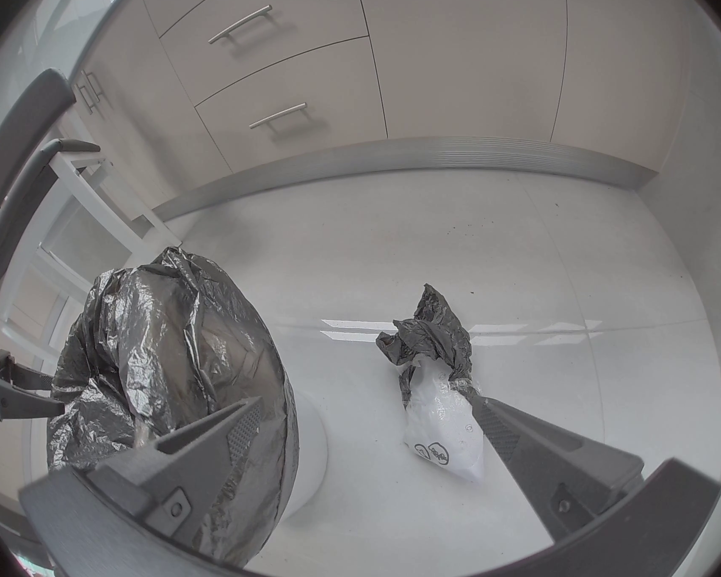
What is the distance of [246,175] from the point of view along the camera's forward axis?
61.6 cm

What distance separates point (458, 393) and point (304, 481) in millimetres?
218

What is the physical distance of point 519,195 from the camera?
1.375 feet

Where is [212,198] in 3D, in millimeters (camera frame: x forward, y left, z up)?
(715, 570, 347)

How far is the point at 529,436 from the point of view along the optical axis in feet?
0.160

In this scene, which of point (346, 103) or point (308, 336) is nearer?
point (308, 336)

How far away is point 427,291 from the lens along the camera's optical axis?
24.1 centimetres

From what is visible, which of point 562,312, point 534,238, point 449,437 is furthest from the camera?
point 534,238

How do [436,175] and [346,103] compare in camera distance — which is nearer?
[346,103]

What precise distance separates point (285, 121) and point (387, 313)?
49.0 cm

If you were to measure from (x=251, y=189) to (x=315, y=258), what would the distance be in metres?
0.466

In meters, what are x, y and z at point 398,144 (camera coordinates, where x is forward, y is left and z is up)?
(0.477, -0.093, 0.355)

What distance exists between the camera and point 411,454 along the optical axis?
8.64 inches

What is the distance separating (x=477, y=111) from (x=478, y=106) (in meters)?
0.012

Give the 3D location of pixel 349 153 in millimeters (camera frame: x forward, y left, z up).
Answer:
(524, 28, 355)

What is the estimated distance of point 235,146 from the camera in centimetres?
48.2

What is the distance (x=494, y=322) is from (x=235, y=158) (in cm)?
72.4

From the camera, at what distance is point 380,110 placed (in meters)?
0.385

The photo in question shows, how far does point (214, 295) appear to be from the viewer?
13.7 cm

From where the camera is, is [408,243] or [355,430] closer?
[355,430]

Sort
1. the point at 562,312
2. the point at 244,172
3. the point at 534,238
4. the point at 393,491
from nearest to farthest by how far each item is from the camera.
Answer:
1. the point at 393,491
2. the point at 562,312
3. the point at 534,238
4. the point at 244,172

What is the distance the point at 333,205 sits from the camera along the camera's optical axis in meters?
0.522

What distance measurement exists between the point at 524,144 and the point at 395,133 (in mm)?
328
